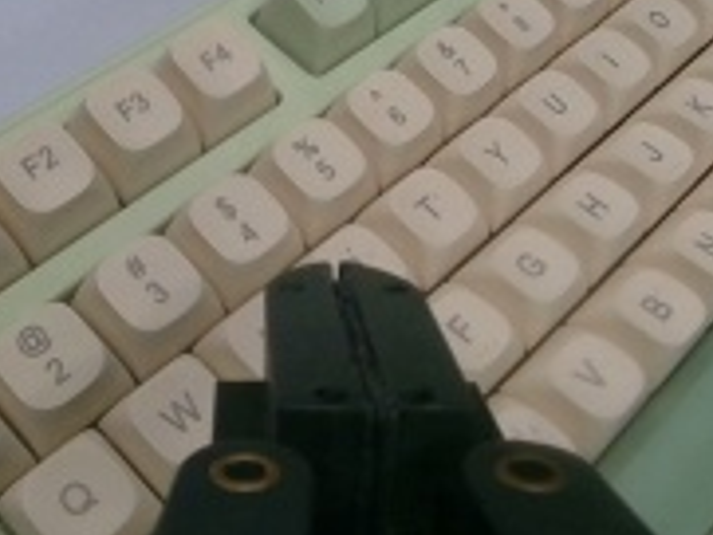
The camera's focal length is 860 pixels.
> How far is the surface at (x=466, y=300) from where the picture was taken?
144 millimetres.
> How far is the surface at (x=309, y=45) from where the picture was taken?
167 millimetres.
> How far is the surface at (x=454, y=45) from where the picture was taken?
171 millimetres.
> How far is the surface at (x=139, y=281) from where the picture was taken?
129 millimetres.
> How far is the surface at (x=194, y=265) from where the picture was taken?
136 millimetres.
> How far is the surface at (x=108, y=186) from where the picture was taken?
141 millimetres.
